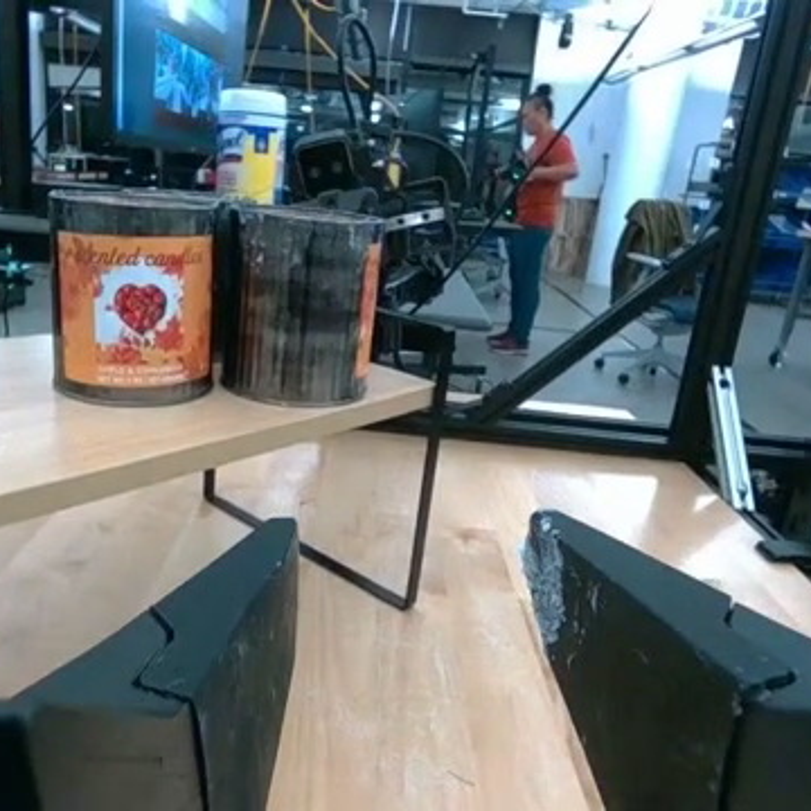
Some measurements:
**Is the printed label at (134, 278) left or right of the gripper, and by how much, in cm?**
9.9 left

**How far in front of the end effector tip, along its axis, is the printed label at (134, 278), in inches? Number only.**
8.5

